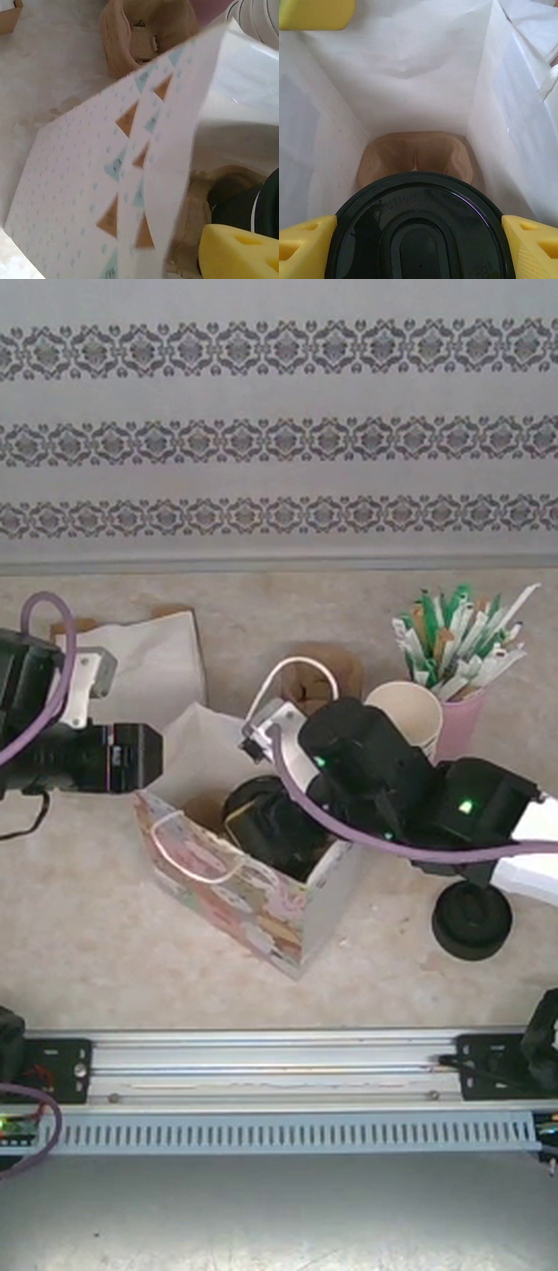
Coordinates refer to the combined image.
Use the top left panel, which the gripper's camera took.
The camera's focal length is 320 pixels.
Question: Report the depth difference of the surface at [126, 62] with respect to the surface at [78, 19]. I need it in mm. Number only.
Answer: -61

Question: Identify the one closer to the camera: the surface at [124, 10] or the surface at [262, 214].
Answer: surface at [262, 214]

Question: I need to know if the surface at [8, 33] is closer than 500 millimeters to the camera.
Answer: Yes.

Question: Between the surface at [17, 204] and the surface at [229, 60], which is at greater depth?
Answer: surface at [17, 204]

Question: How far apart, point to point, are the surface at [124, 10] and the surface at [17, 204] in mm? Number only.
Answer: 228

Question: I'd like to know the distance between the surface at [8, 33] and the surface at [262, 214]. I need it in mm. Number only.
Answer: 301

